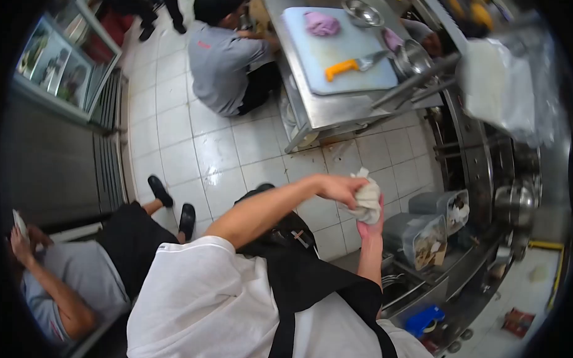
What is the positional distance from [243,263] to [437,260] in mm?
1340

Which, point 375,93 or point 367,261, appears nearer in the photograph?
point 367,261

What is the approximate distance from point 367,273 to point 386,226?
3.855ft

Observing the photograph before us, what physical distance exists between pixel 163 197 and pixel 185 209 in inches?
7.74

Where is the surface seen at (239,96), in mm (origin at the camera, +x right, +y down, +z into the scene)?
(-356, -612, 1305)

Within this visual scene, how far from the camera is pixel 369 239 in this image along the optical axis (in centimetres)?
44.9

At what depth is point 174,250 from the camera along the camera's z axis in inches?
9.72

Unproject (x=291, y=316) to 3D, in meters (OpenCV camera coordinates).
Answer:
(0.004, 0.165, 0.187)

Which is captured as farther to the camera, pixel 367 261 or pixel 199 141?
pixel 199 141

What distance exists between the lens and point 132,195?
1179 mm

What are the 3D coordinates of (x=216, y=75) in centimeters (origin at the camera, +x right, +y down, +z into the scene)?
(-56.4, -82.1, 130.1)

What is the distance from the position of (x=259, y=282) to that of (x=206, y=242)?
9.9 cm

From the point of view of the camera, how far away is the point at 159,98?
124.5cm

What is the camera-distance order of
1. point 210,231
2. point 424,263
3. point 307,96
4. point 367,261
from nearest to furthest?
point 210,231, point 367,261, point 307,96, point 424,263

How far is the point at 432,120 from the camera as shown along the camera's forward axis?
141.6cm

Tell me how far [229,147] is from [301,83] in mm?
914

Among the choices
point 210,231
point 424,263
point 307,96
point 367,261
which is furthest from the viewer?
point 424,263

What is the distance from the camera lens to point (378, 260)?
1.396 feet

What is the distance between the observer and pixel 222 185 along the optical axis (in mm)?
1300

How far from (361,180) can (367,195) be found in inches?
1.62

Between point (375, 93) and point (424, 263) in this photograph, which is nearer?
point (375, 93)

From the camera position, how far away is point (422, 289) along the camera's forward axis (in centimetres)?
99.2

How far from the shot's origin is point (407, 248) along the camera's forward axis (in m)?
1.011
